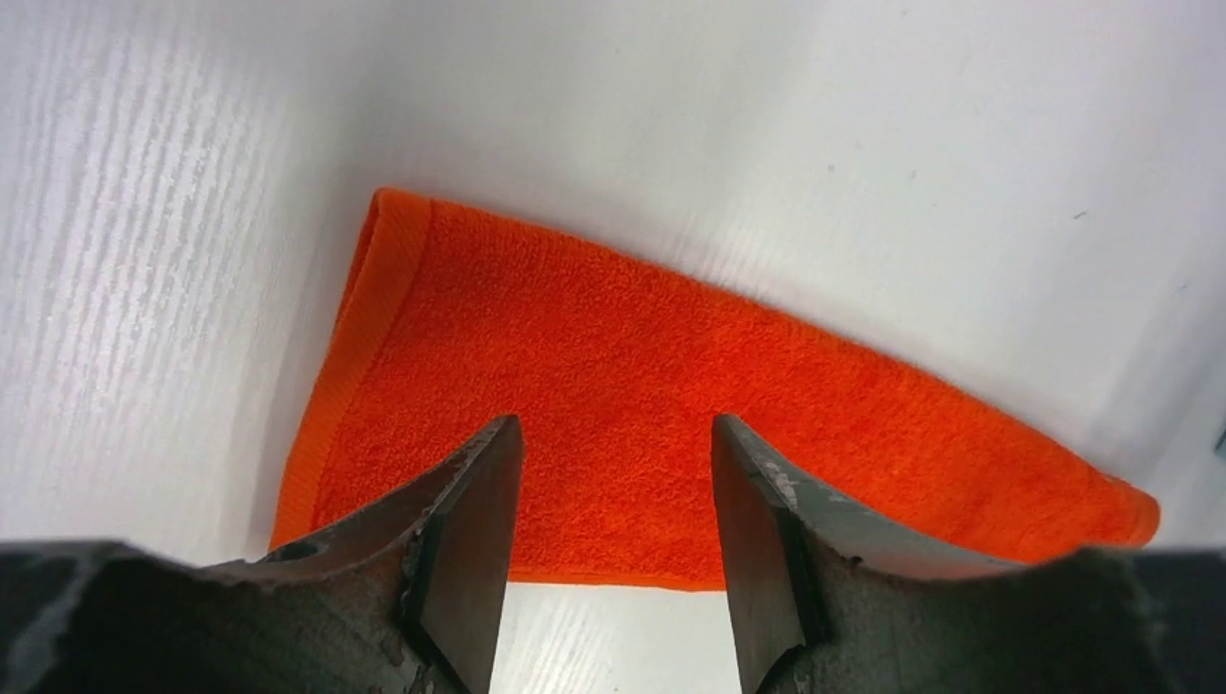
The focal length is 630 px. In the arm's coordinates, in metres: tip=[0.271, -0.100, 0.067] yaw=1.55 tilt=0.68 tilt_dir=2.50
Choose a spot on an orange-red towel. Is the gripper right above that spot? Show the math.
Orange-red towel: pixel (499, 318)
Spot straight below the gripper: (542, 356)
Offset right in the image ≈ -0.012 m
Offset up in the image ≈ 0.015 m
Image right, in the arm's axes = (cos(yaw), sin(yaw)) = (cos(1.55), sin(1.55)) = (0.021, 1.000)
Image up, in the arm's axes = (-sin(yaw), cos(yaw)) = (-1.000, 0.021)
Move = offset right * image right + offset up * image up = -0.012 * (0.021, 1.000) + 0.015 * (-1.000, 0.021) = (-0.015, -0.012) m
Target = tip + move = (0.271, -0.100) + (-0.015, -0.012) = (0.256, -0.112) m
Distance to move = sqrt((-0.015)^2 + (-0.012)^2) = 0.019 m
Lined up (within 0.02 m)? 0.019 < 0.02, so yes
